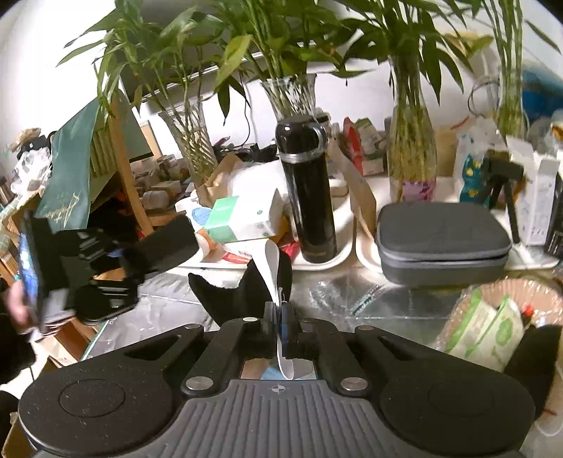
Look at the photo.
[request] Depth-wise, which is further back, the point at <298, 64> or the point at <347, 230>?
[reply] The point at <347, 230>, by depth.
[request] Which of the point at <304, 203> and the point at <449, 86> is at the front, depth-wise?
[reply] The point at <304, 203> is nearer.
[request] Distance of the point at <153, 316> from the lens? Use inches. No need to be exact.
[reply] Around 18 inches.
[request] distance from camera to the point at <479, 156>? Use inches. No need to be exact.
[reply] I'd say 15 inches.
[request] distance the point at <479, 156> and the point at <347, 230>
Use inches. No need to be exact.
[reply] About 12 inches apart.
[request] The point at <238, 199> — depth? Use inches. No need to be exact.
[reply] Looks like 20 inches.
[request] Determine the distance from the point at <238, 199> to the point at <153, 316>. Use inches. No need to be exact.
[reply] About 11 inches.
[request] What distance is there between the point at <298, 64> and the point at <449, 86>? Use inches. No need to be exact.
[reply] Straight line: 26 inches.
